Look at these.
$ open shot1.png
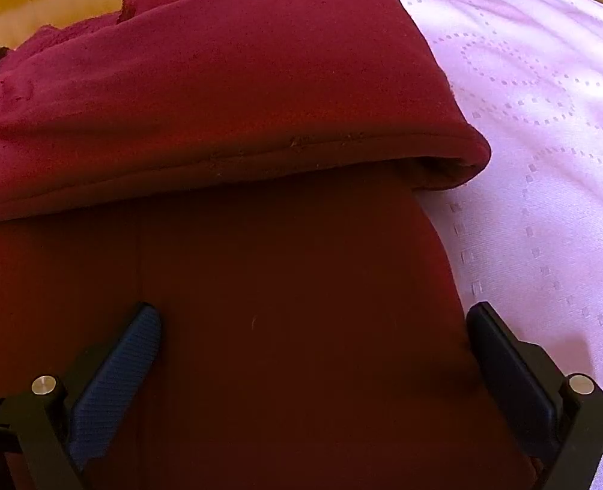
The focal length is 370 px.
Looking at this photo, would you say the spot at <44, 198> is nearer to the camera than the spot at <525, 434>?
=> no
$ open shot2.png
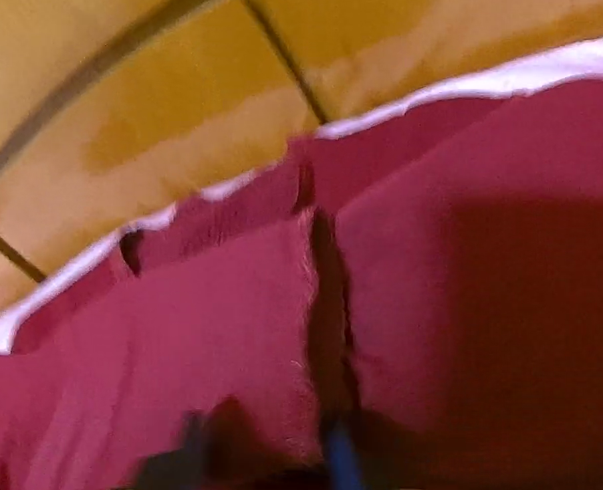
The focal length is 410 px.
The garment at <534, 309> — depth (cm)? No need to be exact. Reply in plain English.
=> It's about 11 cm away.
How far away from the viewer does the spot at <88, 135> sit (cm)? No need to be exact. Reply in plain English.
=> It's roughly 33 cm from the lens.
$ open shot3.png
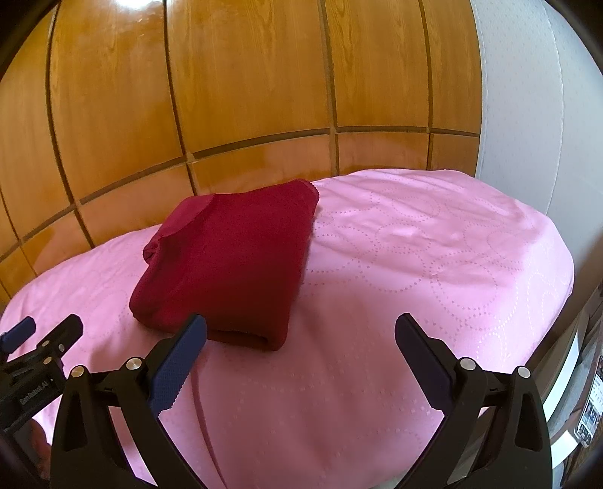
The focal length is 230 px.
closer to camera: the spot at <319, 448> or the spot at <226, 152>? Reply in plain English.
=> It looks like the spot at <319, 448> is nearer.
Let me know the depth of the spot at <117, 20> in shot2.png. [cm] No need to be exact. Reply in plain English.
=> 26 cm, roughly.
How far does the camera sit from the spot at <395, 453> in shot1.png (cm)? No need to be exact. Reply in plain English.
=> The depth is 9 cm.
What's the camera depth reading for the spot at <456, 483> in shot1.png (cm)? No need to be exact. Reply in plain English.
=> It's roughly 8 cm from the lens.
